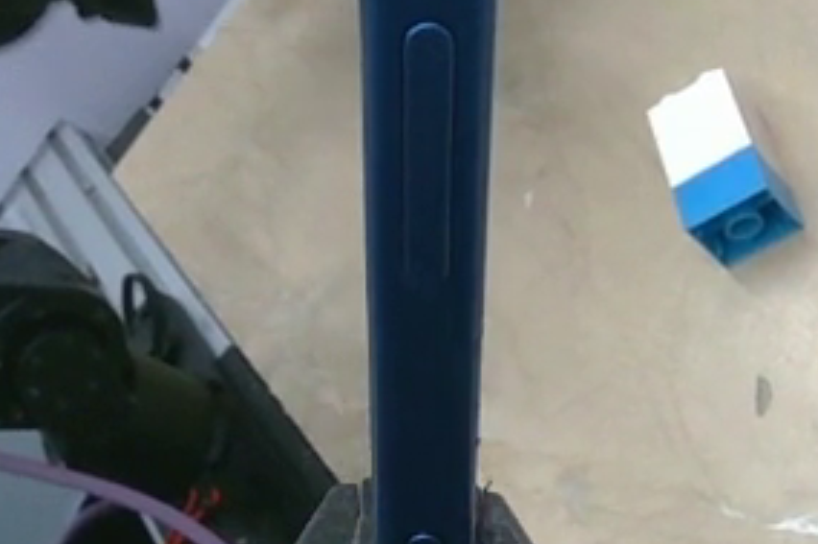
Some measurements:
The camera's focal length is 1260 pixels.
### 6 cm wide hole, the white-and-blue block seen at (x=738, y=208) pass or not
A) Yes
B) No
A

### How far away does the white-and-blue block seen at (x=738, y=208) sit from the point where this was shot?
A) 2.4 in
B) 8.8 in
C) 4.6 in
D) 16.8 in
D

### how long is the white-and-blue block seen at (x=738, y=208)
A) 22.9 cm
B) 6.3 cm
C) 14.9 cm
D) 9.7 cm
B

